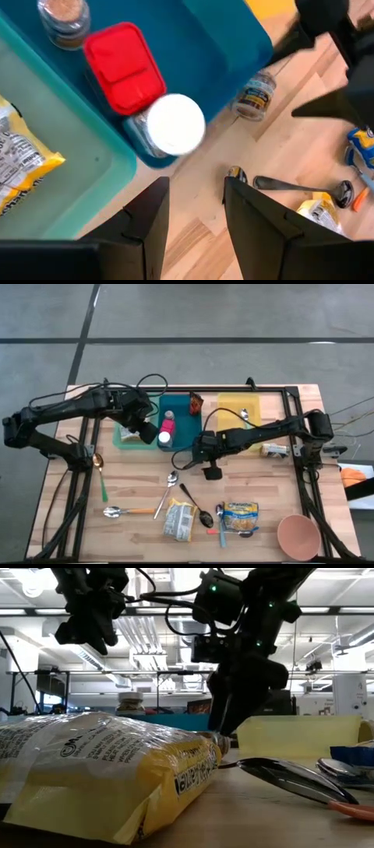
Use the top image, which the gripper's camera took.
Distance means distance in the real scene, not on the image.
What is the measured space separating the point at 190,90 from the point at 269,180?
0.165 metres

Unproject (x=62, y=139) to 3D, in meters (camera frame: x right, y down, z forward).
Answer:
(-0.127, 0.000, 0.251)

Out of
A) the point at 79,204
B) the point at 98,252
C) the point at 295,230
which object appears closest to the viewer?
the point at 98,252

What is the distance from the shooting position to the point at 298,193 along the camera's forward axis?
0.375m

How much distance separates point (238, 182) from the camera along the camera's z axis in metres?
0.099

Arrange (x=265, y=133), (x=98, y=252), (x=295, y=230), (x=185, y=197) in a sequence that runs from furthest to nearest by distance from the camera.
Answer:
(x=265, y=133), (x=185, y=197), (x=295, y=230), (x=98, y=252)

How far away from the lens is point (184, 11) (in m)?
0.302

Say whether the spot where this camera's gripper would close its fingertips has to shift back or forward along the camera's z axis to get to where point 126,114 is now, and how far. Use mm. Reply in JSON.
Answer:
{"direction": "forward", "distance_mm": 96}

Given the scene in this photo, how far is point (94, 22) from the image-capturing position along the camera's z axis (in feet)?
0.859

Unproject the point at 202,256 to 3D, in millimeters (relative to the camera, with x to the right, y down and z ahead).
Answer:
(20, 146, 315)

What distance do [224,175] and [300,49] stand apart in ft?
0.549

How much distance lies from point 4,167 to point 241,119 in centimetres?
26.5

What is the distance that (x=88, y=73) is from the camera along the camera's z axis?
0.820ft

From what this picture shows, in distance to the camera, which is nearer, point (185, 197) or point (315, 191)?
point (185, 197)

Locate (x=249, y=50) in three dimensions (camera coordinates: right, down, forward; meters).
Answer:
(0.070, -0.101, 0.289)

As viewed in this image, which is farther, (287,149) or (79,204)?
(287,149)

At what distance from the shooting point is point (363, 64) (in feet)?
0.686

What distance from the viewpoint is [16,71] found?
9.23 inches

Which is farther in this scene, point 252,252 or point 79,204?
point 79,204

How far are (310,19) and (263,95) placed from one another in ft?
0.333

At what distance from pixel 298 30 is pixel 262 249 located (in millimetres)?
217

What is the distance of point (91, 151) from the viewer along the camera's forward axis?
0.262 m

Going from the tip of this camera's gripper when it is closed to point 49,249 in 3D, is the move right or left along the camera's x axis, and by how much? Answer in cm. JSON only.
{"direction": "left", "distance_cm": 2.4}

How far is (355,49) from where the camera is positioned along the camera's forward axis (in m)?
0.226

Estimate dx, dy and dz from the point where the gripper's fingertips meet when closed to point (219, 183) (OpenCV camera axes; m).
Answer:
(0.037, 0.036, 0.215)

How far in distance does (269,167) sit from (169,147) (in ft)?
0.712

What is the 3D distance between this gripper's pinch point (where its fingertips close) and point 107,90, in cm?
12.1
